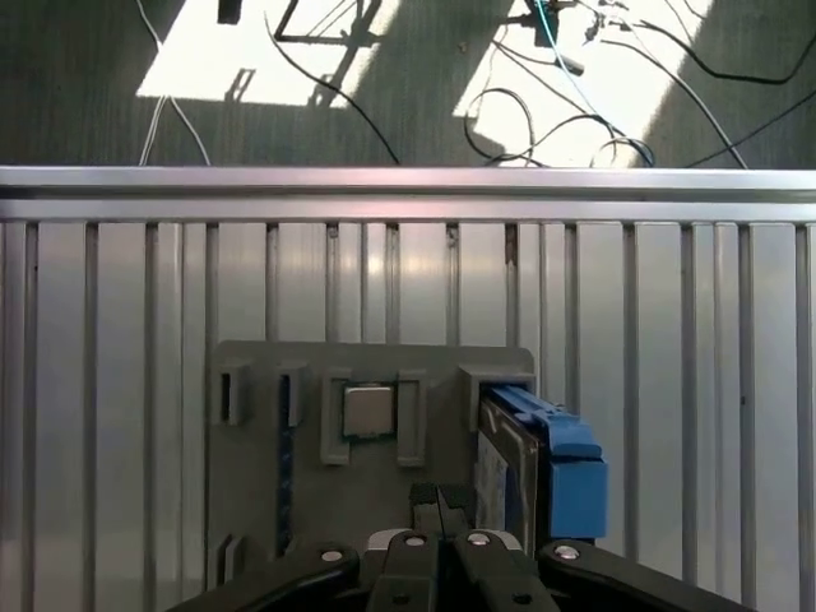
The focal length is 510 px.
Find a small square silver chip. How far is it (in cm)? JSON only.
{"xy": [370, 409], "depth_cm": 31.7}
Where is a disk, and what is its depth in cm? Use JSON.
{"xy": [541, 453], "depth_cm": 18.1}
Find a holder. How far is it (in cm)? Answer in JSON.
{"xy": [255, 458], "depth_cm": 32.3}
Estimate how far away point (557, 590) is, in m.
0.111
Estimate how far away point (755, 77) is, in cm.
121.5
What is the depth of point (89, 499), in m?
0.333
